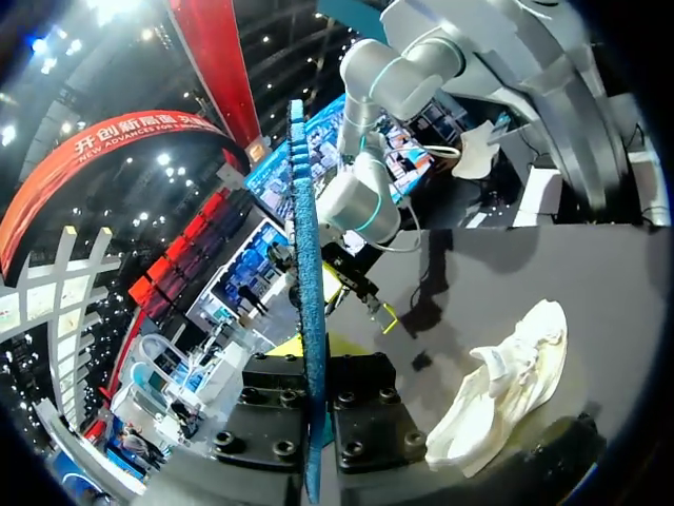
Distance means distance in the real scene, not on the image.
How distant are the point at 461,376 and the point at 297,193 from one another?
16.17 inches

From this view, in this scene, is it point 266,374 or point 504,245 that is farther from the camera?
point 504,245

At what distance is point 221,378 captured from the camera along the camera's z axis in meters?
4.035

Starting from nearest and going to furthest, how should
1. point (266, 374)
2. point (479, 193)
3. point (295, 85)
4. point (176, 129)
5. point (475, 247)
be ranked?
point (266, 374) → point (475, 247) → point (479, 193) → point (176, 129) → point (295, 85)

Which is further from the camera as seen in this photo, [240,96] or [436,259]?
[240,96]

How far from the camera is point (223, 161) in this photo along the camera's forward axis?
216.79 inches

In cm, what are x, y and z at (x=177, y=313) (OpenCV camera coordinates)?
(-483.8, 194.2, 569.1)

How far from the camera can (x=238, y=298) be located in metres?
6.213

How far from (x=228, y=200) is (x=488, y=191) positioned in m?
6.465

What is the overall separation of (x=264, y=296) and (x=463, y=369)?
251.69 inches

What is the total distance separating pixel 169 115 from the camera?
2909mm

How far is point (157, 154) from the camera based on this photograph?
130.97 inches

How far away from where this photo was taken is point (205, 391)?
3791 mm

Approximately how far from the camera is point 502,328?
0.294 meters

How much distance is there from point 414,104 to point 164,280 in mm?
7726

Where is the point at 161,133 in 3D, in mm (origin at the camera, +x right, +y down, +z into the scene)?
(-3255, -2304, 2924)

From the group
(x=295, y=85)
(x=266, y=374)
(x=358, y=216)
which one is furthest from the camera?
(x=295, y=85)

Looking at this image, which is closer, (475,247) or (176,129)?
(475,247)

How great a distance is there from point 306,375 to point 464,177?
2110mm

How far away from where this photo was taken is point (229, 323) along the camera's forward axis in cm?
609.6

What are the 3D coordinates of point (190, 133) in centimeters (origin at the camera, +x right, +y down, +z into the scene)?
(-304.2, -259.2, 364.3)

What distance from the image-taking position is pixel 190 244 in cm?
593.0

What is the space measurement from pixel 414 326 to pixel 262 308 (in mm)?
6102
